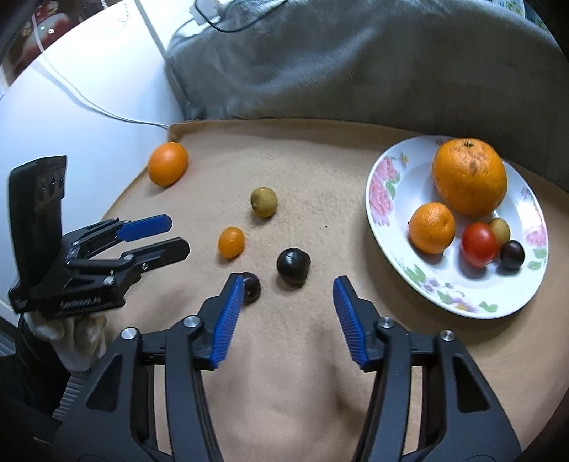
Of the spot at pixel (212,375) and the spot at pixel (156,316), the one nearer the lens is the spot at pixel (212,375).
Of the spot at pixel (197,85) and the spot at pixel (211,266), the one nearer the lens is the spot at pixel (211,266).
Of the spot at pixel (408,85) and the spot at pixel (315,82), the one nearer the lens is the spot at pixel (408,85).
Taking depth into account, the spot at pixel (212,375) and the spot at pixel (408,85) are 30.5 cm apart.
The estimated depth of the spot at pixel (213,277) from the camera is 19.0 cm.
The distance separating the spot at pixel (211,266) and the spot at pixel (156,316) is roughly 8.1 cm.
